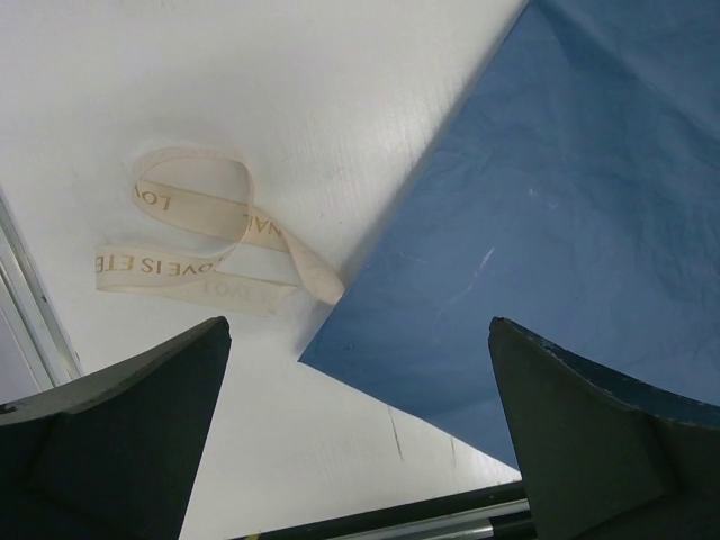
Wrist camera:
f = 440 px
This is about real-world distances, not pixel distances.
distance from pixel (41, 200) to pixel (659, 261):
411mm
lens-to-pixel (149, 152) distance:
273mm
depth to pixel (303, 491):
346mm
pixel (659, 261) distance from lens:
296mm
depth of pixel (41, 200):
281mm
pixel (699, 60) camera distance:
263mm
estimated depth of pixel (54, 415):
68mm
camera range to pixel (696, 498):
59mm
